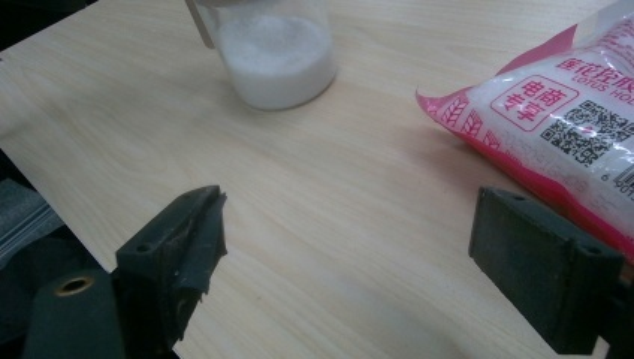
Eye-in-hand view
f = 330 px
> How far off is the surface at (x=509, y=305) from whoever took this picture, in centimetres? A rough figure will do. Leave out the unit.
12
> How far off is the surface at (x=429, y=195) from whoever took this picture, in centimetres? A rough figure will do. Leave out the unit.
16
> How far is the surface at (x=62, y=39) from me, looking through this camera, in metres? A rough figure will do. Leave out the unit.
0.41
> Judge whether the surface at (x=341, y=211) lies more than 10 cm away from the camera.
Yes
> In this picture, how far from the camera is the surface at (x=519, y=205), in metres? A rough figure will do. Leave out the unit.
0.08
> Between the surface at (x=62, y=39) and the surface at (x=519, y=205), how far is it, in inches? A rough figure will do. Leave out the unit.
21
